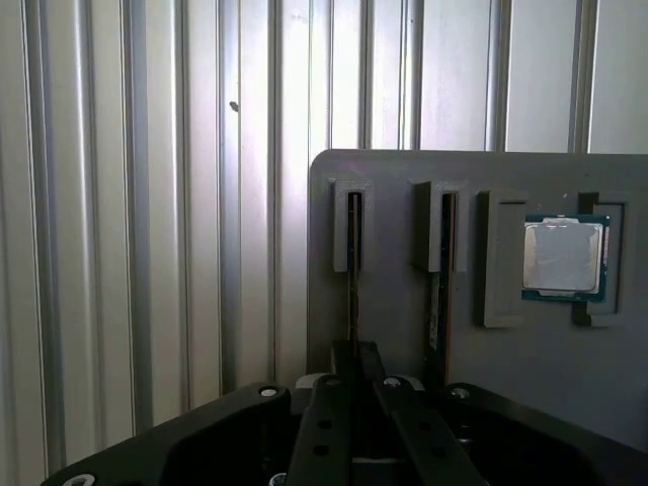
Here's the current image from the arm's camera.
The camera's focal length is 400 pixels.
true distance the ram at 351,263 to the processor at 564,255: 9 cm
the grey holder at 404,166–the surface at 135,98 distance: 12 cm
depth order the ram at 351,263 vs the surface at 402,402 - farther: the ram at 351,263
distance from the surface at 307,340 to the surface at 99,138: 13 cm
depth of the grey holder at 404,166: 17 cm
